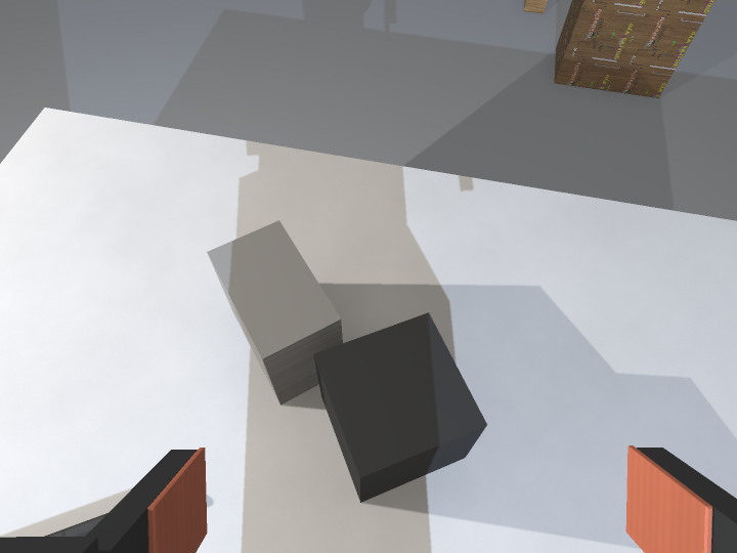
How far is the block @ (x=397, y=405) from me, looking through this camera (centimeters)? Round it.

About 22 cm

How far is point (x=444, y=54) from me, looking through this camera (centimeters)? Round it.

About 188 cm

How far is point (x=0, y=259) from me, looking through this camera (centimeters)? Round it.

About 32 cm

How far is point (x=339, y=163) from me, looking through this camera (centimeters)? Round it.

About 37 cm

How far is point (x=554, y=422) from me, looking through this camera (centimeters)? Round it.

About 27 cm

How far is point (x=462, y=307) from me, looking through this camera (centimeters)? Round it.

About 31 cm

